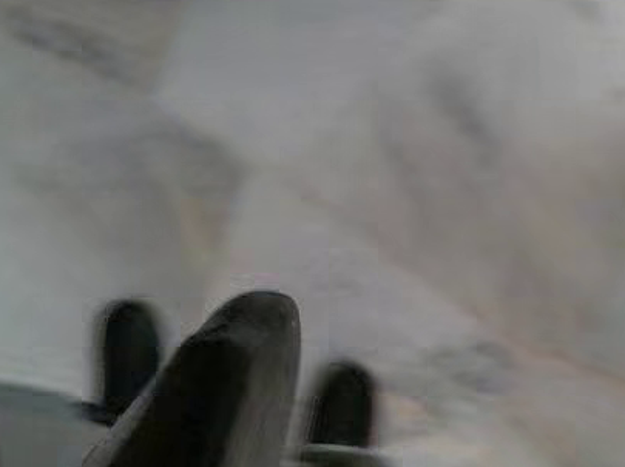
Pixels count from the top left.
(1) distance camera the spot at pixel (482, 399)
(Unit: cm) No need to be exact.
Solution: About 61cm.
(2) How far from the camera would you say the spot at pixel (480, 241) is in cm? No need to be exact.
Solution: About 61cm.
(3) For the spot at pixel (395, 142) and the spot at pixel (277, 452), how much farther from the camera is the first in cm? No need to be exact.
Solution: About 54cm.
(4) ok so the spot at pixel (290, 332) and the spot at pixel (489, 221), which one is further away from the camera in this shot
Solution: The spot at pixel (489, 221).
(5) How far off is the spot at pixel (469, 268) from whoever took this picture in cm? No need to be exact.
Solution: About 61cm.
